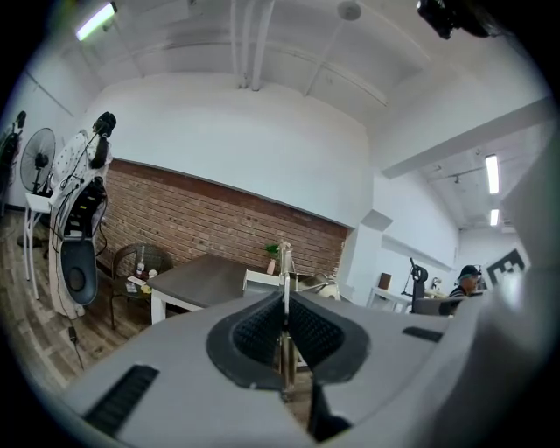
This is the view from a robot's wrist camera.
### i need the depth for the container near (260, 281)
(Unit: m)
0.702

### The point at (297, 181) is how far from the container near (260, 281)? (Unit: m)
0.972

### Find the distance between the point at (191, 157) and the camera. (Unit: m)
1.054

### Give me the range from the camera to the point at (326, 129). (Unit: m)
1.404

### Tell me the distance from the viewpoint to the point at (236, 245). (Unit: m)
1.231

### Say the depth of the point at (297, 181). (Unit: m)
1.263

